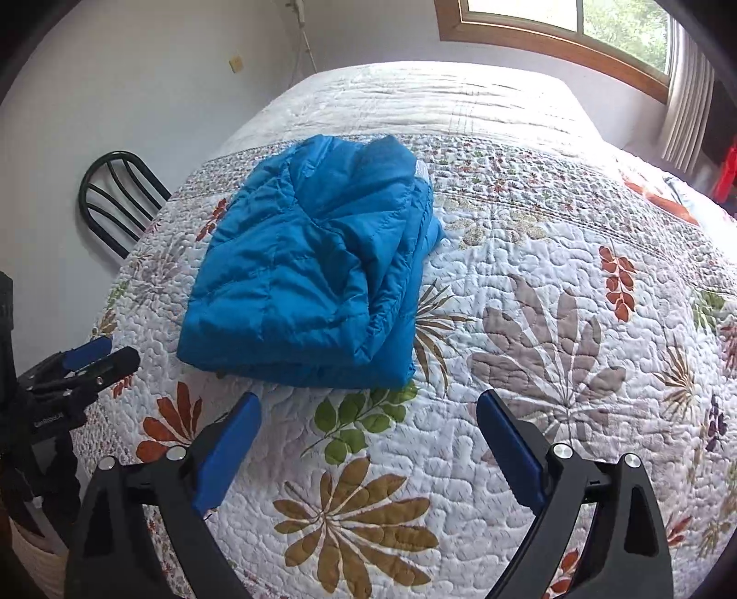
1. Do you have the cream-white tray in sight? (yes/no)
no
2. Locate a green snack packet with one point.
can't see any green snack packet
3. Find a quilt and give the pixel.
[552, 322]
